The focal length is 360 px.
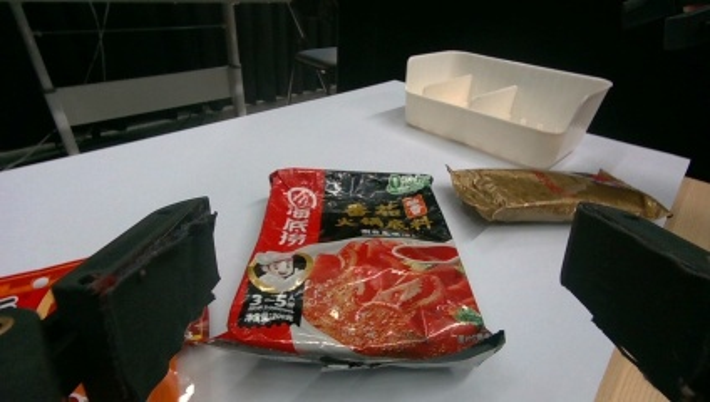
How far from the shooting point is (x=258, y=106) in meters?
2.460

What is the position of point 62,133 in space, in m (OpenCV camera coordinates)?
(-1.127, -0.264, 1.389)

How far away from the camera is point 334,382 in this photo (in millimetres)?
195

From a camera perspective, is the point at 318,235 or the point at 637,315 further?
the point at 318,235

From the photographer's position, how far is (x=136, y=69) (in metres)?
1.721

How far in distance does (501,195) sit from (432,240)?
0.114 m

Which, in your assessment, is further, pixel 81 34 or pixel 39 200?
pixel 81 34

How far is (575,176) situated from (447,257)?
0.200m

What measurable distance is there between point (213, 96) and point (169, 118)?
52.8 centimetres

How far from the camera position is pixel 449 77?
22.79 inches

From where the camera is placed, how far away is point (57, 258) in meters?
0.262

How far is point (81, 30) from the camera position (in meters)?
1.506

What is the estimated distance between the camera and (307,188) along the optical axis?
0.325 metres

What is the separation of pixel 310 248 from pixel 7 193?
0.995 feet

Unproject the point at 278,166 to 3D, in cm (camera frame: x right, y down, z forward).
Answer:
(-8.5, -3.9, 40.6)

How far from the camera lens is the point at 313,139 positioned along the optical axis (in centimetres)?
47.6

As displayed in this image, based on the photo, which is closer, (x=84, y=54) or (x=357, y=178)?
(x=357, y=178)
